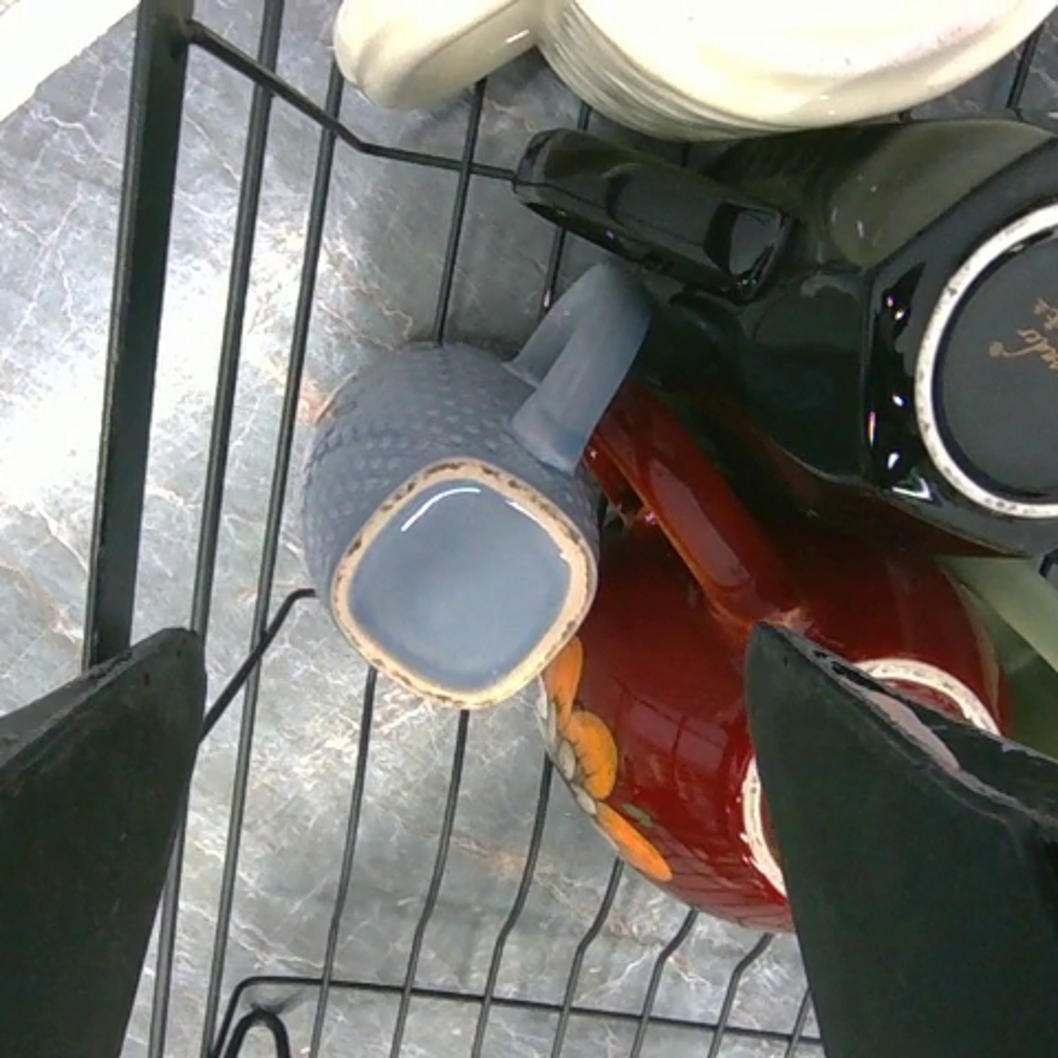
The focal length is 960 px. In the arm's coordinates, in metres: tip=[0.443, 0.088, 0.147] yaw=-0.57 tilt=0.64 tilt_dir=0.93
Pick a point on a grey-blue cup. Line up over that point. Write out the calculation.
Grey-blue cup: pixel (450, 519)
Spot straight below the gripper: (465, 611)
Offset right in the image ≈ -0.002 m
Offset up in the image ≈ 0.016 m
Image right, in the arm's axes = (cos(yaw), sin(yaw)) = (cos(-0.57), sin(-0.57)) = (0.842, -0.540)
Image up, in the arm's axes = (-sin(yaw), cos(yaw)) = (0.540, 0.842)
Move = offset right * image right + offset up * image up = -0.002 * (0.842, -0.540) + 0.016 * (0.540, 0.842) = (0.007, 0.015) m
New position = tip + move = (0.443, 0.088) + (0.007, 0.015) = (0.450, 0.103) m
Length of the move = sqrt(0.007^2 + 0.015^2) = 0.017 m
Already lined up (within 0.02 m)? 0.017 < 0.02, so yes
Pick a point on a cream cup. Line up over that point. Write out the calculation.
Cream cup: pixel (724, 45)
Spot straight below the gripper: (465, 611)
Offset right in the image ≈ 0.041 m
Offset up in the image ≈ 0.092 m
Image right, in the arm's axes = (cos(yaw), sin(yaw)) = (cos(-0.57), sin(-0.57)) = (0.842, -0.540)
Image up, in the arm's axes = (-sin(yaw), cos(yaw)) = (0.540, 0.842)
Move = offset right * image right + offset up * image up = 0.041 * (0.842, -0.540) + 0.092 * (0.540, 0.842) = (0.084, 0.055) m
New position = tip + move = (0.443, 0.088) + (0.084, 0.055) = (0.527, 0.143) m
Length of the move = sqrt(0.084^2 + 0.055^2) = 0.100 m
Already lined up (within 0.02 m)? 0.100 >= 0.02, so no
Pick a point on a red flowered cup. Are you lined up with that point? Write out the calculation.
Red flowered cup: pixel (691, 708)
Spot straight below the gripper: (465, 611)
Offset right in the image ≈ 0.046 m
Offset up in the image ≈ -0.030 m
Image right, in the arm's axes = (cos(yaw), sin(yaw)) = (cos(-0.57), sin(-0.57)) = (0.842, -0.540)
Image up, in the arm's axes = (-sin(yaw), cos(yaw)) = (0.540, 0.842)
Move = offset right * image right + offset up * image up = 0.046 * (0.842, -0.540) + (-0.030) * (0.540, 0.842) = (0.023, -0.050) m
New position = tip + move = (0.443, 0.088) + (0.023, -0.050) = (0.466, 0.038) m
Length of the move = sqrt(0.023^2 + (-0.050)^2) = 0.055 m
Lined up (within 0.02 m)? 0.055 >= 0.02, so no
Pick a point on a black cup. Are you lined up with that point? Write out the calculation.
Black cup: pixel (966, 307)
Spot straight below the gripper: (465, 611)
Offset right in the image ≈ 0.071 m
Offset up in the image ≈ 0.052 m
Image right, in the arm's axes = (cos(yaw), sin(yaw)) = (cos(-0.57), sin(-0.57)) = (0.842, -0.540)
Image up, in the arm's axes = (-sin(yaw), cos(yaw)) = (0.540, 0.842)
Move = offset right * image right + offset up * image up = 0.071 * (0.842, -0.540) + 0.052 * (0.540, 0.842) = (0.088, 0.005) m
New position = tip + move = (0.443, 0.088) + (0.088, 0.005) = (0.531, 0.093) m
Length of the move = sqrt(0.088^2 + 0.005^2) = 0.088 m
Lined up (within 0.02 m)? 0.088 >= 0.02, so no
